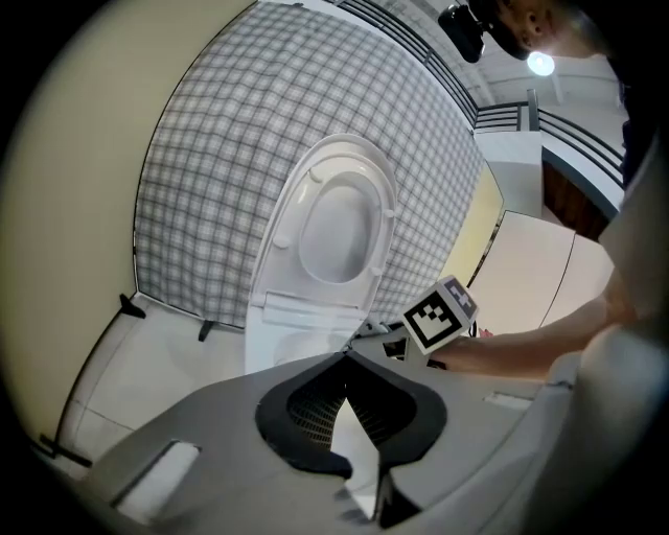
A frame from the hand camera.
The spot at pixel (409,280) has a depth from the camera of 103.0 centimeters.
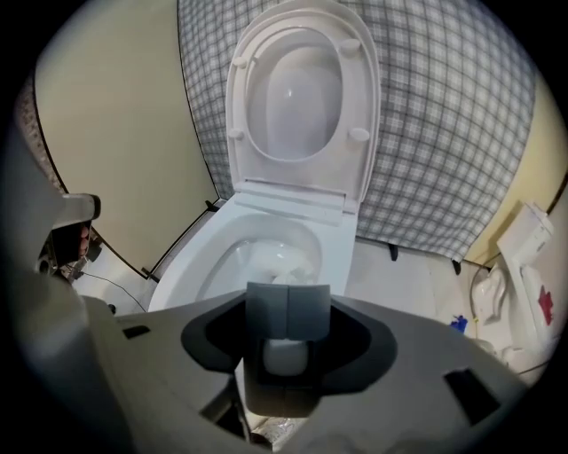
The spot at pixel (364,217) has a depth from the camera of 64.7 centimeters.
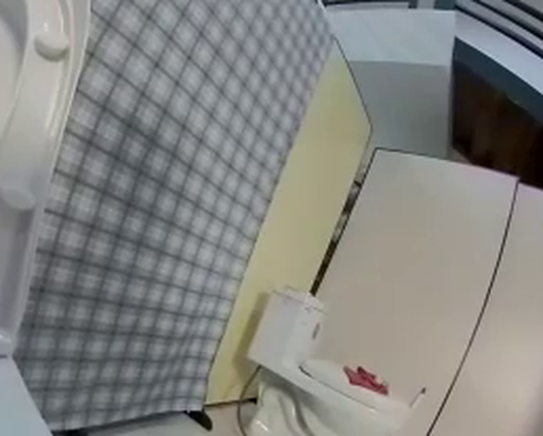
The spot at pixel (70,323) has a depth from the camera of 61.6 centimeters.
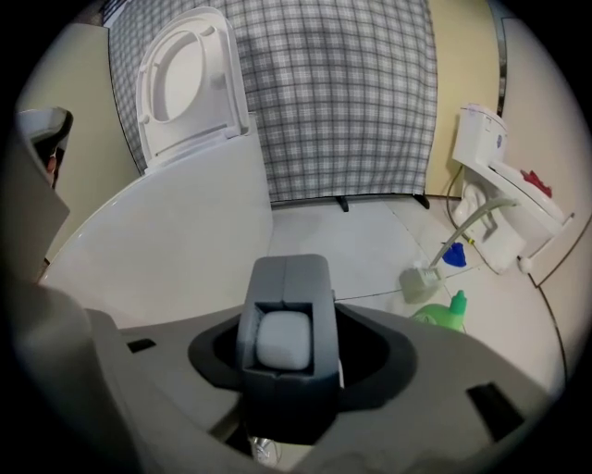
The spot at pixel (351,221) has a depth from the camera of 67.7 centimeters.
